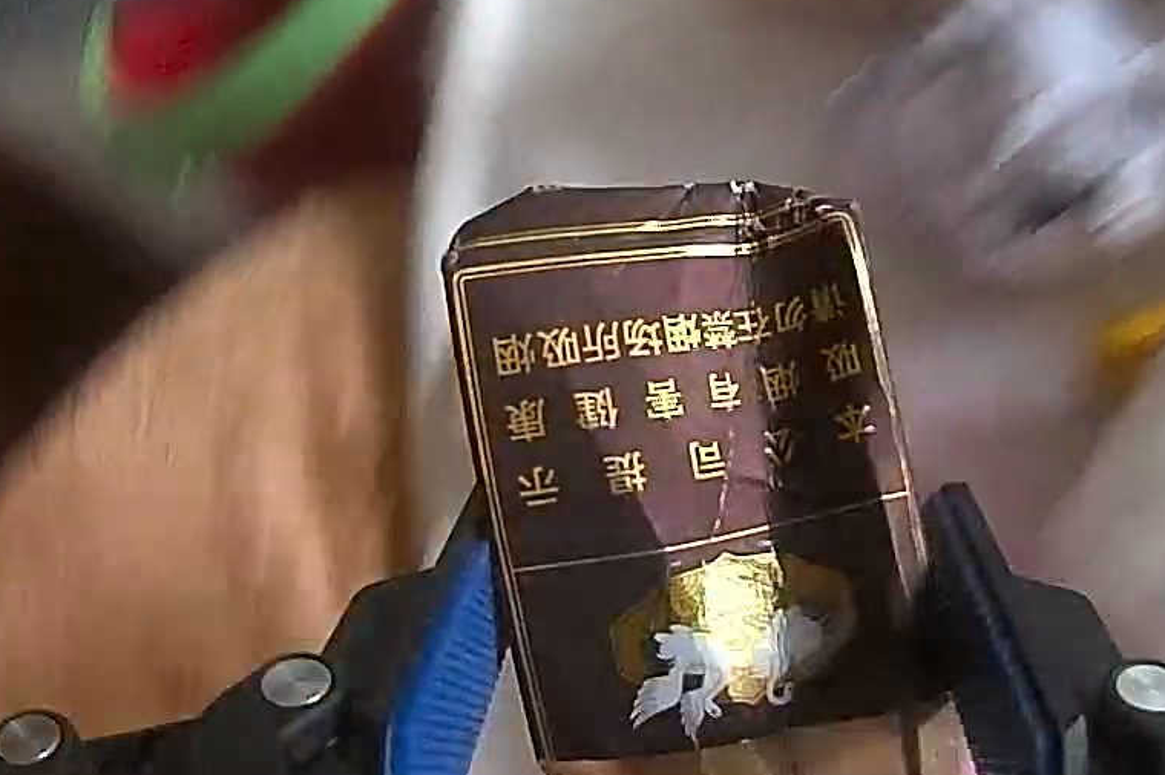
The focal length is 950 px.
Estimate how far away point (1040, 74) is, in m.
0.164
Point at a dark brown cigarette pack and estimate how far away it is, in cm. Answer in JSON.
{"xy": [679, 400], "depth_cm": 10.4}
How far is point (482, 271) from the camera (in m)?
0.104
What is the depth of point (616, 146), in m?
0.256
